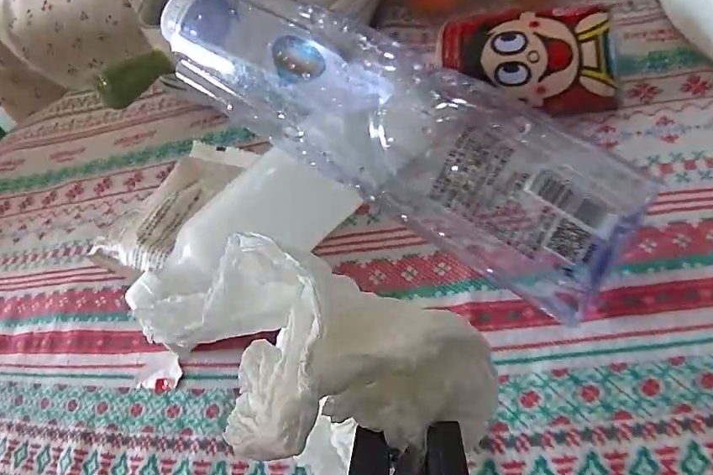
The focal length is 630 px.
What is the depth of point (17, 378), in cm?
30.2
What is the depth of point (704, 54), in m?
0.304
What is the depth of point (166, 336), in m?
0.255
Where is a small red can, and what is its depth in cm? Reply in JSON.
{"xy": [551, 58], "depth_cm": 27.4}
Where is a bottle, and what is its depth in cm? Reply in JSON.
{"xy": [471, 168], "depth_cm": 20.3}
